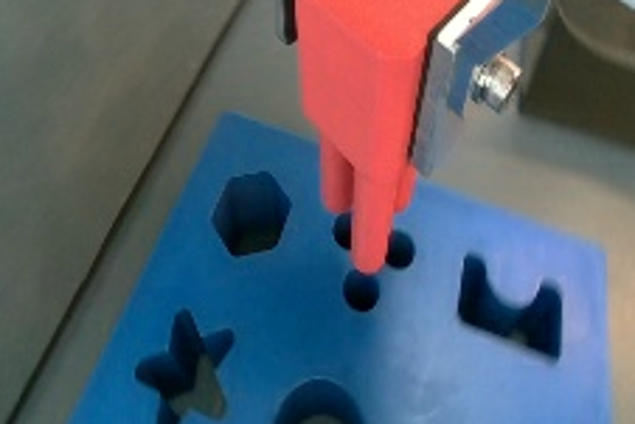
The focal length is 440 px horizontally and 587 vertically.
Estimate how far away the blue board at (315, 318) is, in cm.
21.6
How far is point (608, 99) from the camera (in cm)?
30.9
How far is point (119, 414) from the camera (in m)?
0.192
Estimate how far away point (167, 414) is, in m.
0.201
